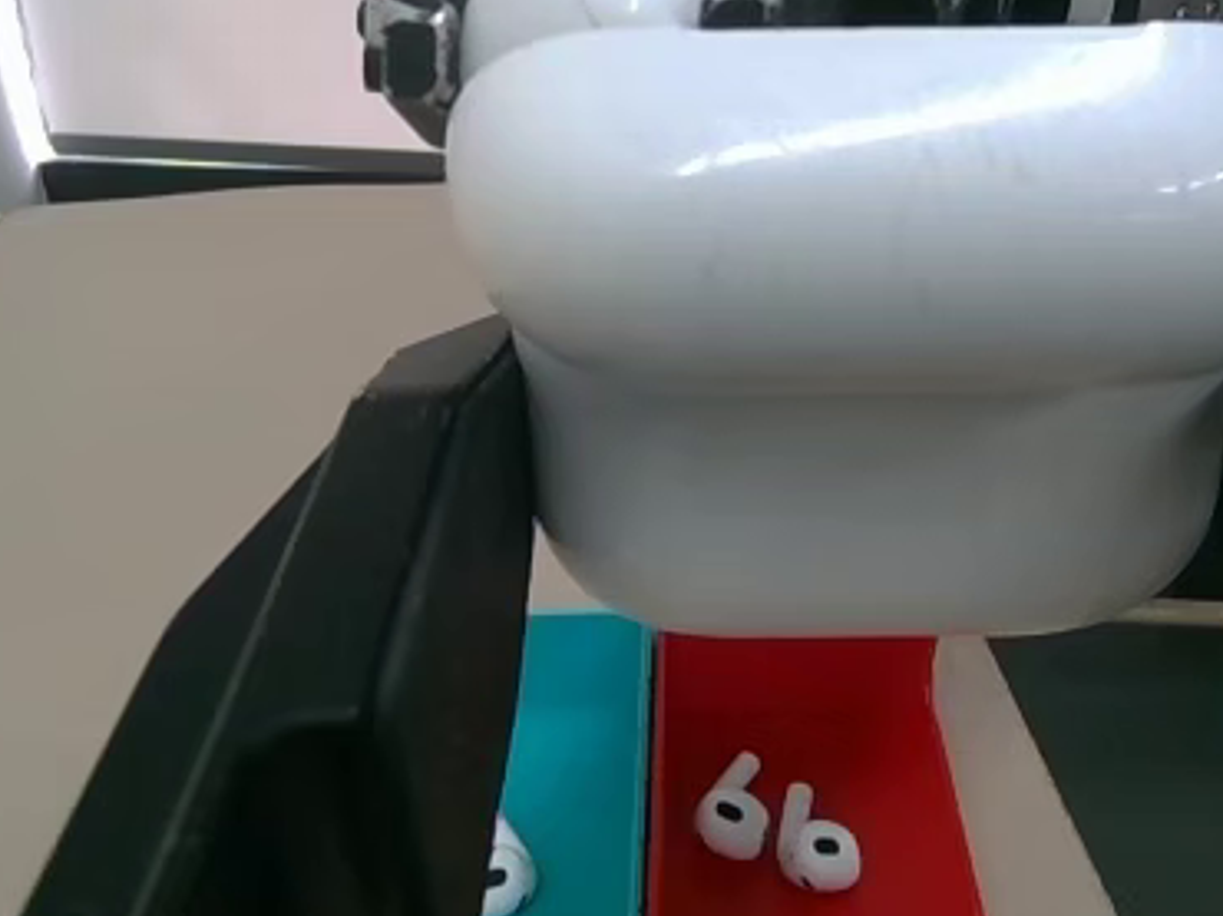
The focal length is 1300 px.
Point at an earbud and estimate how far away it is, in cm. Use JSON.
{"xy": [732, 815], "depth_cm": 29.9}
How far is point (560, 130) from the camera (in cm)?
7.4
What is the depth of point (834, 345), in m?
0.075
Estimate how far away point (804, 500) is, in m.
0.090
